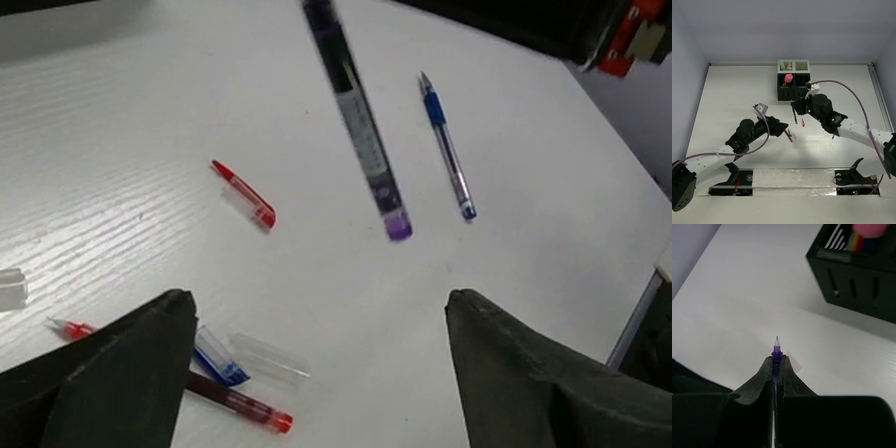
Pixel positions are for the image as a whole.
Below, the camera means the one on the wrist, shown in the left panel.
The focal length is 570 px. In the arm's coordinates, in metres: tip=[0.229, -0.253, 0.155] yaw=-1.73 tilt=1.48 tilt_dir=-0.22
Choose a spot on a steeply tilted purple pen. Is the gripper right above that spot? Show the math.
Steeply tilted purple pen: pixel (358, 120)
Going straight down, the gripper lands at: (166, 426)
Error right in the image ~ 0.005 m
Error up in the image ~ 0.056 m
Image right, in the arm's axes = (cos(yaw), sin(yaw)) = (cos(-1.73), sin(-1.73)) = (-0.159, -0.987)
Image up, in the arm's axes = (-sin(yaw), cos(yaw)) = (0.987, -0.159)
Move = error right * image right + error up * image up = 0.005 * (-0.159, -0.987) + 0.056 * (0.987, -0.159) = (0.054, -0.014) m
Goal = tip + move = (0.229, -0.253) + (0.054, -0.014) = (0.283, -0.267) m
Length of the move = sqrt(0.054**2 + (-0.014)**2) = 0.056 m
Lined up (within 0.02 m)? 0.056 >= 0.02, so no
